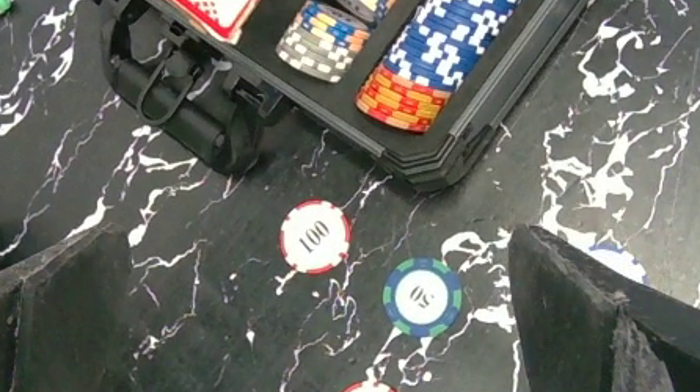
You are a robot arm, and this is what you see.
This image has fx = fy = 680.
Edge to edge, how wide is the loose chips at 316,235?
About 1.5in across.

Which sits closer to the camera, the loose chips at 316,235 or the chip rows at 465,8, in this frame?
The chip rows is nearer the lens.

